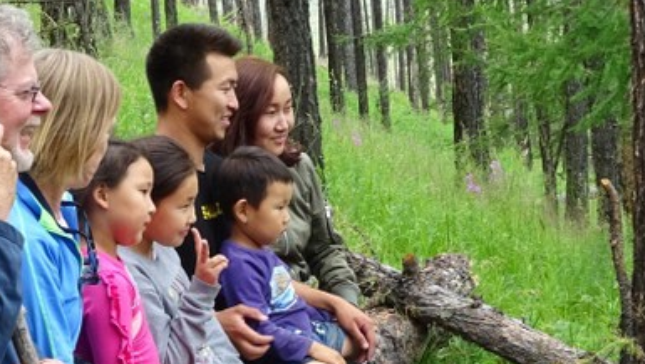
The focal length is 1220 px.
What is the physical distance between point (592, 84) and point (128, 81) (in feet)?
14.6

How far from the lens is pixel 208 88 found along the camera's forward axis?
441 cm

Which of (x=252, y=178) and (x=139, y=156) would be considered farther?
(x=252, y=178)

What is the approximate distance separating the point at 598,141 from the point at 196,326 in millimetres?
11327

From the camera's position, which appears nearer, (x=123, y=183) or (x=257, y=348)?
(x=123, y=183)

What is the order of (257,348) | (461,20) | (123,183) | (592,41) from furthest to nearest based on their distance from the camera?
(461,20), (592,41), (257,348), (123,183)

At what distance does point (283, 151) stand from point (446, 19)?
34.9 ft

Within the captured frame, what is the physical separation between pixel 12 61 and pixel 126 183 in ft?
1.81

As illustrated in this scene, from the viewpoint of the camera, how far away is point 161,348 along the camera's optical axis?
3620 mm

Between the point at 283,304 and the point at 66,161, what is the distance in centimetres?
137

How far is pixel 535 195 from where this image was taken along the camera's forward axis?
12318mm

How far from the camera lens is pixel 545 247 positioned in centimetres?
948

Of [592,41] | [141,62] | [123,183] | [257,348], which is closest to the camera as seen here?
[123,183]

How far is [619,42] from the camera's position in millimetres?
9497

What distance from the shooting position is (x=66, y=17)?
8372 millimetres

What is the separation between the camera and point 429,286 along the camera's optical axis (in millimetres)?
6018

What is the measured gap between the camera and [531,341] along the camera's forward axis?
5804 mm

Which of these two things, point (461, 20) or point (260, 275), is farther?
point (461, 20)

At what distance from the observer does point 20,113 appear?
308cm

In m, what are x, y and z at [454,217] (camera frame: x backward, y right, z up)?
(-9.49, 1.01, -0.28)

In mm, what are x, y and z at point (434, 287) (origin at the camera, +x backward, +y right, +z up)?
(-6007, 547, -518)

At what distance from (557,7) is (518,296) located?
10.0 feet

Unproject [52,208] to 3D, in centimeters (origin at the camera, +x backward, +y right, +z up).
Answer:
(-328, -73, -7)
